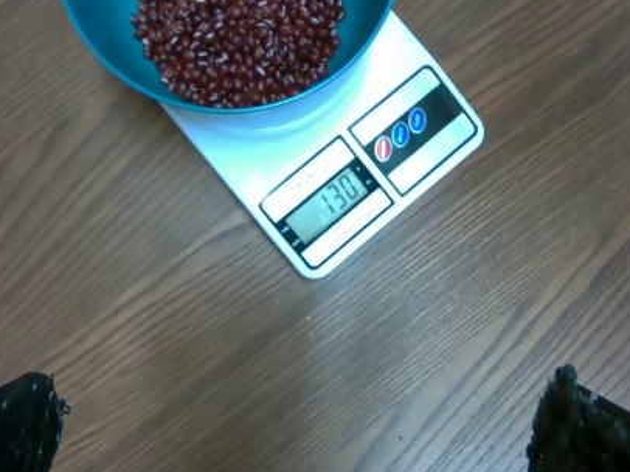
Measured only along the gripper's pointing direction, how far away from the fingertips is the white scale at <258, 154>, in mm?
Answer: 226 mm.
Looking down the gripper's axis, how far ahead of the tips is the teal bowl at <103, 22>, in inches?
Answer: 8.3 in.
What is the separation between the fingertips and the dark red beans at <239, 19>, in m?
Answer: 0.239 m.
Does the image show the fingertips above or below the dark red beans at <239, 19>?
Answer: Below.
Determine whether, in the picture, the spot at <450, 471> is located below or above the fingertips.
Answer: Below.
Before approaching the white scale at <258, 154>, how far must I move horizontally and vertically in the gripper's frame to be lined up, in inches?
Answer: Left: 1.2 in, down: 1.0 in.
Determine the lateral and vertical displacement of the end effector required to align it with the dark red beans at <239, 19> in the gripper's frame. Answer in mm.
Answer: Left: 37 mm, up: 52 mm.
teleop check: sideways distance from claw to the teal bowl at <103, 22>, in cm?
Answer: Left: 10.6 cm.
